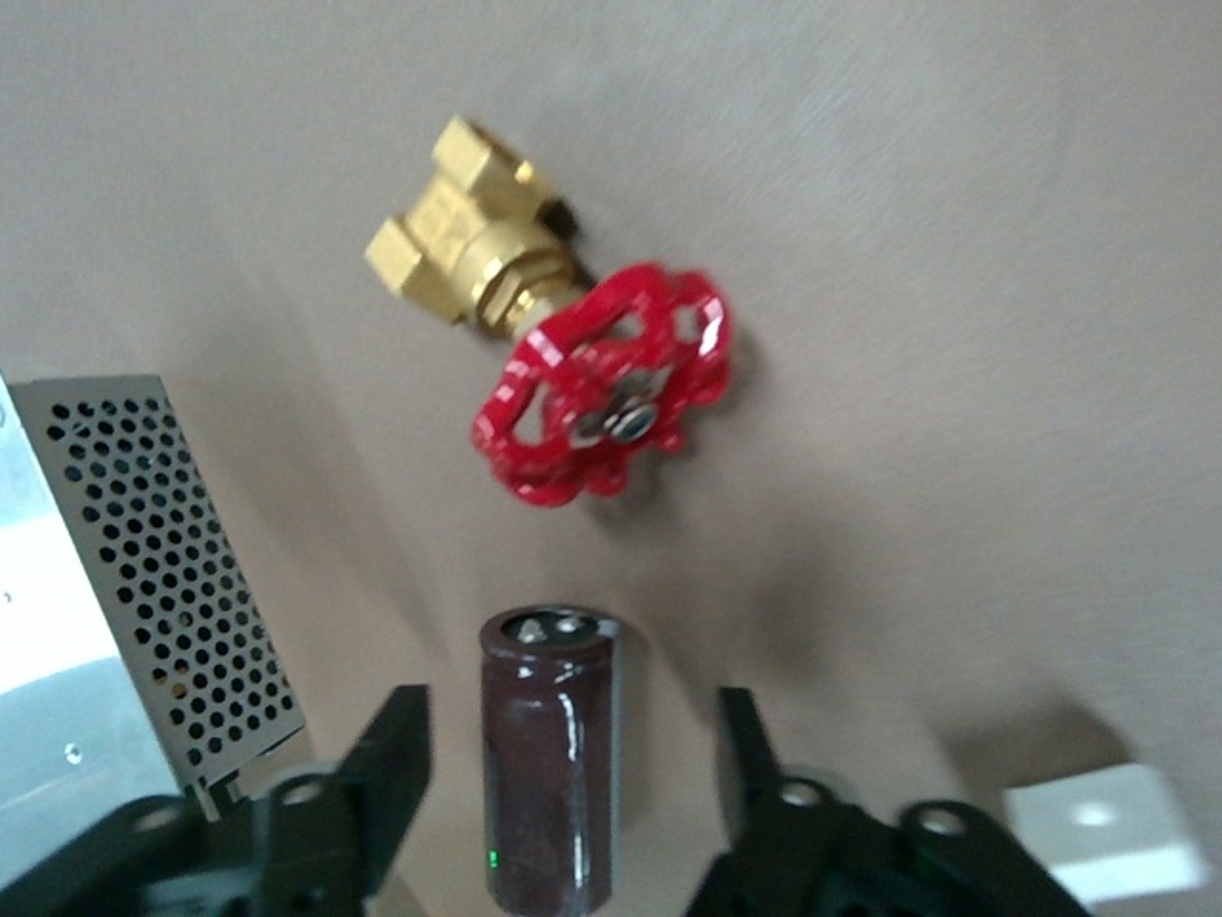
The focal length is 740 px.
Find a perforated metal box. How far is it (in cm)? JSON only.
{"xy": [134, 575], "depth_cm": 18.1}
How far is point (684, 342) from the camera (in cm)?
12.1
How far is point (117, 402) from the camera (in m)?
0.192
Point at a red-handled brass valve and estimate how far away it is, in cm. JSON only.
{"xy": [575, 352], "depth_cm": 11.3}
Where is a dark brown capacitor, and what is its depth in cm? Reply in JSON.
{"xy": [550, 755], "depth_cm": 14.0}
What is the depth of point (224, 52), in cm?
18.0
